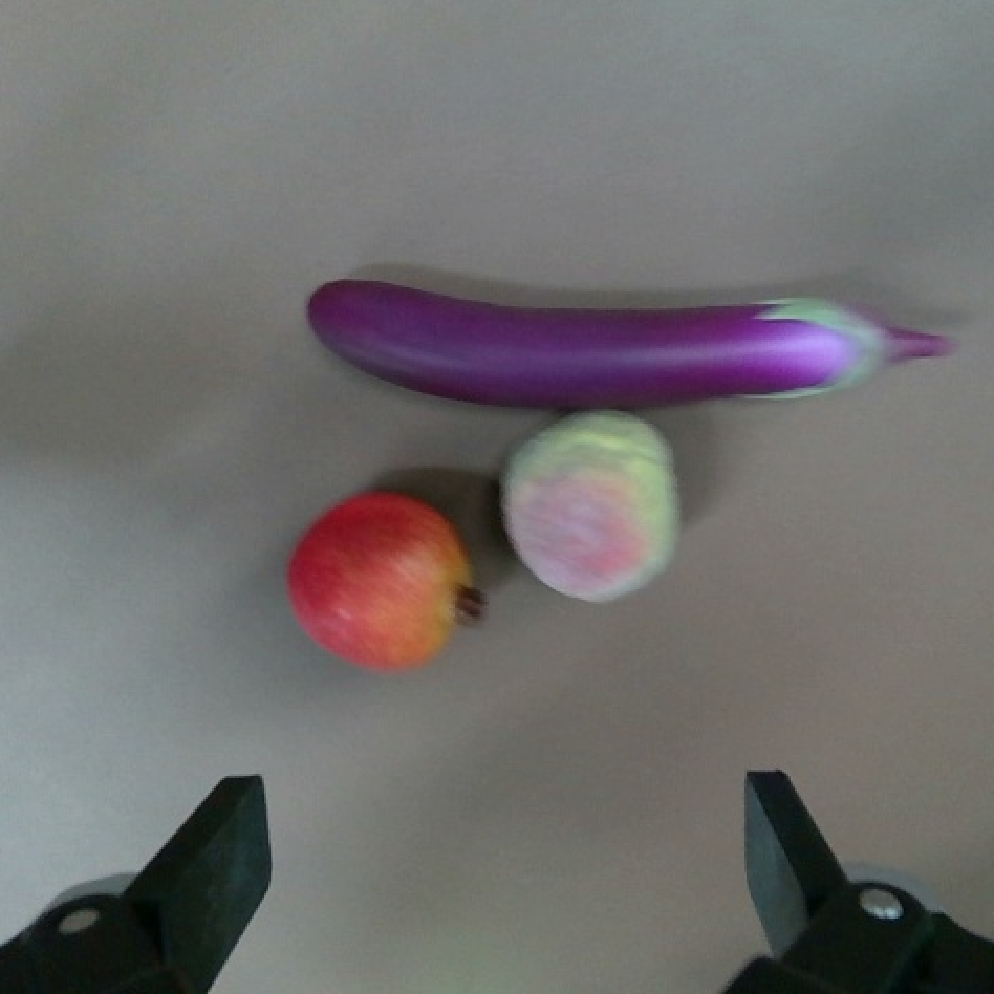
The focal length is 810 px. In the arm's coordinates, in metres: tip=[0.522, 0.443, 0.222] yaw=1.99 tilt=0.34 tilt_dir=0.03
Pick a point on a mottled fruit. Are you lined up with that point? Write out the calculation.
Mottled fruit: at (592, 506)
Spot straight below the gripper: (582, 475)
Error right in the image: about 0.005 m
Error up in the image: about -0.012 m
Image right, in the arm's axes = (cos(yaw), sin(yaw)) = (cos(1.99), sin(1.99)) = (-0.407, 0.913)
Image up, in the arm's axes = (-sin(yaw), cos(yaw)) = (-0.913, -0.407)
Move = error right * image right + error up * image up = 0.005 * (-0.407, 0.913) + (-0.012) * (-0.913, -0.407) = (0.009, 0.009) m
Goal = tip + move = (0.522, 0.443) + (0.009, 0.009) = (0.531, 0.452) m
Distance to move = sqrt(0.009^2 + 0.009^2) = 0.013 m
Lined up (within 0.02 m)? 0.013 < 0.02, so yes
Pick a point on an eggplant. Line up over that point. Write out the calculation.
Eggplant: at (596, 351)
Spot straight below the gripper: (582, 475)
Error right in the image: about 0.003 m
Error up in the image: about 0.042 m
Image right, in the arm's axes = (cos(yaw), sin(yaw)) = (cos(1.99), sin(1.99)) = (-0.407, 0.913)
Image up, in the arm's axes = (-sin(yaw), cos(yaw)) = (-0.913, -0.407)
Move = error right * image right + error up * image up = 0.003 * (-0.407, 0.913) + 0.042 * (-0.913, -0.407) = (-0.040, -0.014) m
Goal = tip + move = (0.522, 0.443) + (-0.040, -0.014) = (0.482, 0.429) m
Distance to move = sqrt((-0.040)^2 + (-0.014)^2) = 0.042 m
Already lined up (within 0.02 m)? 0.042 >= 0.02, so no
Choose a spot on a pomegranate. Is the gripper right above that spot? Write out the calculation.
Pomegranate: at (380, 584)
Spot straight below the gripper: (582, 475)
Error right in the image: about -0.082 m
Error up in the image: about -0.050 m
Image right, in the arm's axes = (cos(yaw), sin(yaw)) = (cos(1.99), sin(1.99)) = (-0.407, 0.913)
Image up, in the arm's axes = (-sin(yaw), cos(yaw)) = (-0.913, -0.407)
Move = error right * image right + error up * image up = -0.082 * (-0.407, 0.913) + (-0.050) * (-0.913, -0.407) = (0.079, -0.055) m
Goal = tip + move = (0.522, 0.443) + (0.079, -0.055) = (0.601, 0.388) m
Distance to move = sqrt(0.079^2 + (-0.055)^2) = 0.096 m
Lined up (within 0.02 m)? 0.096 >= 0.02, so no
